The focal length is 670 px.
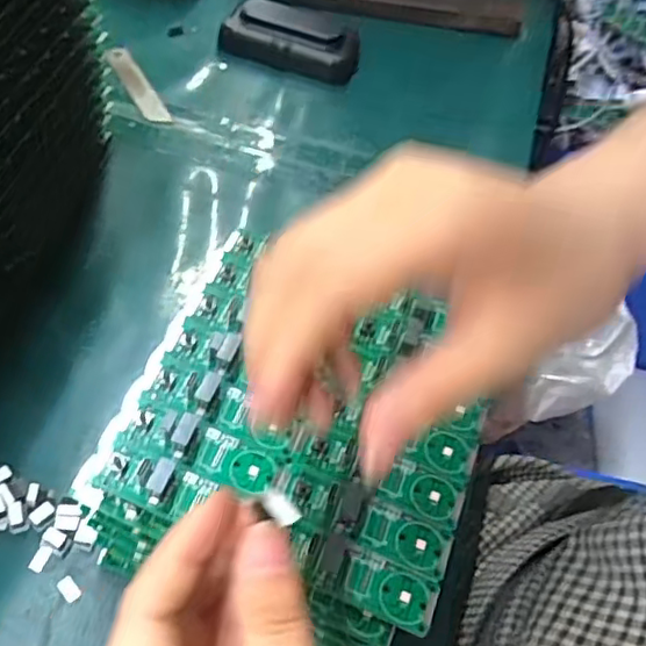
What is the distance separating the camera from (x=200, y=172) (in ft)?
1.55

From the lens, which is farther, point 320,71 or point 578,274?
point 320,71

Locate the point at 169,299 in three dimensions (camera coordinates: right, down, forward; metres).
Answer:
(-0.097, -0.014, 0.411)

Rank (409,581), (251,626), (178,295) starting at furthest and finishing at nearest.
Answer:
(178,295), (409,581), (251,626)

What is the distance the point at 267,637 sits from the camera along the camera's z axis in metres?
0.17

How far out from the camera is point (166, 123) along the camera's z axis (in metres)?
0.49

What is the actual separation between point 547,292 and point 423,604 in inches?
4.87

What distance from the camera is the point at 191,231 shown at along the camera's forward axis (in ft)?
1.45

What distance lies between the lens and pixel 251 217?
17.99 inches

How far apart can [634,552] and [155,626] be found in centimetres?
18.7

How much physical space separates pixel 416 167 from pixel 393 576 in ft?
0.48

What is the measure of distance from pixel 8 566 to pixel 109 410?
0.10m

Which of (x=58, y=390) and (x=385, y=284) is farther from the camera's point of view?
(x=58, y=390)

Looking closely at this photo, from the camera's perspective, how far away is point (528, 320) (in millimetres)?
194

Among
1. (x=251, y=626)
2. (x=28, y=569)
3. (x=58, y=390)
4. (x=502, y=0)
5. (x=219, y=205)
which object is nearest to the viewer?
(x=251, y=626)

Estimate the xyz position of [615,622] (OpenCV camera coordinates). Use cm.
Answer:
(10.6, 11.2, 26.3)

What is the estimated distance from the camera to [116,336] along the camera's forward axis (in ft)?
1.29

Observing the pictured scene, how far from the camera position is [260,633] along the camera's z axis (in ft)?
0.54

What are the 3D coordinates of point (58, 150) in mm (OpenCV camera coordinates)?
(-161, -104, 398)

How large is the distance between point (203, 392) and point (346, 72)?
363mm

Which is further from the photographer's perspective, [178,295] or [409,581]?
[178,295]

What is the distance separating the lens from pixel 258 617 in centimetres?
16.6

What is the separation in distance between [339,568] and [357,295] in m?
0.12
